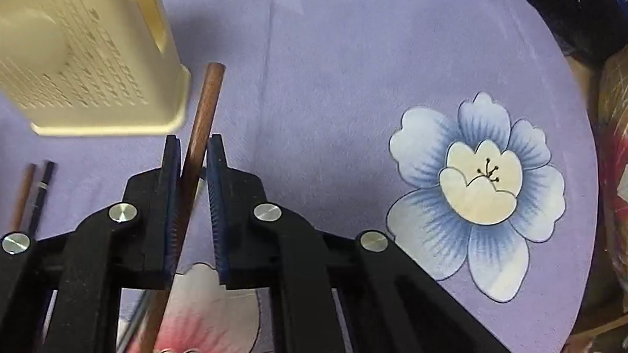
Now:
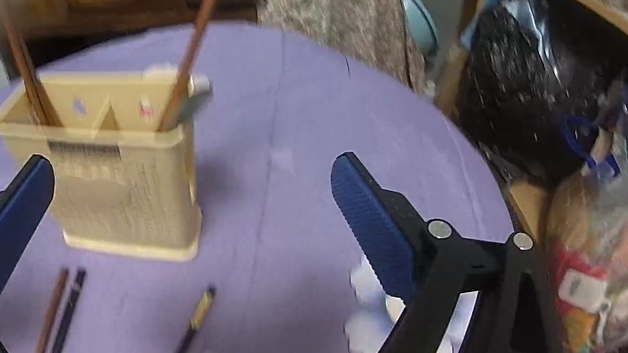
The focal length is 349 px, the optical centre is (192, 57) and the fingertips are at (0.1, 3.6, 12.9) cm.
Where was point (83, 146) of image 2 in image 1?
out of view
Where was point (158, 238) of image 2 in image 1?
[130, 106]
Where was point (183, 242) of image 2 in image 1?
[162, 107]
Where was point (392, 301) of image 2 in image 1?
[450, 174]
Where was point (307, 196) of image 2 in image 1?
[323, 39]
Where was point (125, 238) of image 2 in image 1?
[93, 115]
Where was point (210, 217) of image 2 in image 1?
[199, 77]
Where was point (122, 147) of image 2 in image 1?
out of view
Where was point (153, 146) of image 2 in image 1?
out of view
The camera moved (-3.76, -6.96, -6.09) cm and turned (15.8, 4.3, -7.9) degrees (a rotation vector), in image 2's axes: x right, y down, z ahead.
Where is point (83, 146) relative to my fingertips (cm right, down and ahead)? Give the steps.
In image 1: out of view, so can't triangulate
Estimated depth ≈ 21.0 cm
Right of the camera ≈ -7.0 cm
Down from the camera ≈ 5.7 cm
Offset = (right, down, depth) - fingertips = (-7.0, 5.7, 21.0) - (0.1, 3.6, 12.9) = (-7.1, 2.1, 8.1) cm
Between the fingers? no
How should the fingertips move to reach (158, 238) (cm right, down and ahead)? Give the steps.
In image 1: (130, 106)
Lens distortion: significant, but it mostly cancels in the depth
Corrected for the turn = (130, 106) rotated by (-15.8, -4.3, 7.9) degrees = (83, 200)
Shift in x = 83 - 158 = -75 px
Pixels from centre = 83 - 192 = -109 px
Depth = (focal length * move right - pixels from centre * move ahead) / shift = (349 * (-3.76) - (-109) * (-6.09)) / (-75) = (-1312.24 - 663.81) / (-75) = -1976.05 / (-75) = 26.3 cm
Right of the camera ≈ -2.8 cm
Down from the camera ≈ 15.2 cm
Offset = (right, down, depth) - fingertips = (-2.8, 15.2, 26.3) - (0.1, 3.6, 12.9) = (-2.9, 11.6, 13.4) cm
Between the fingers? no
